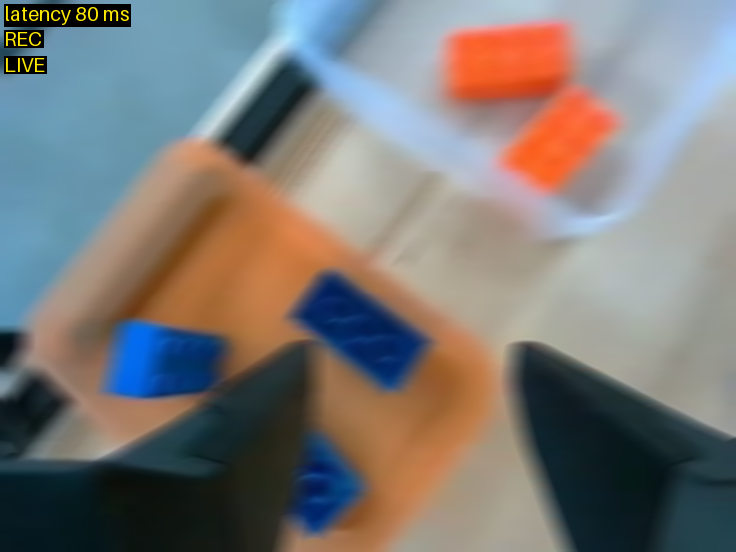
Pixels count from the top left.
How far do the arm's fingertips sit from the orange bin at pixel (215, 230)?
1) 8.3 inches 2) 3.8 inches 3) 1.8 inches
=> 1
